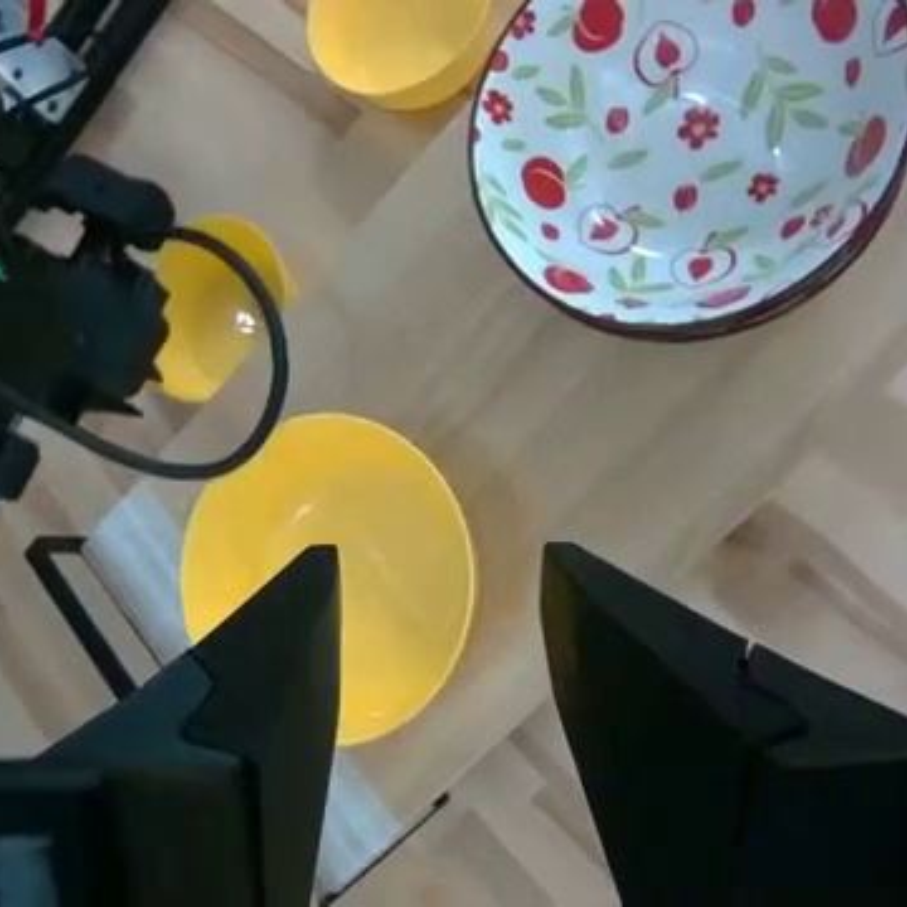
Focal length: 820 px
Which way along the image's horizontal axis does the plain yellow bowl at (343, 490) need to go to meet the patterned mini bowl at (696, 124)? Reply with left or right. Right.
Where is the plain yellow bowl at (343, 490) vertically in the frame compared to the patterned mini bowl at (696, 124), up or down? Down.
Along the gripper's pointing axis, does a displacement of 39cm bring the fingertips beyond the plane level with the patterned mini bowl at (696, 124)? Yes.
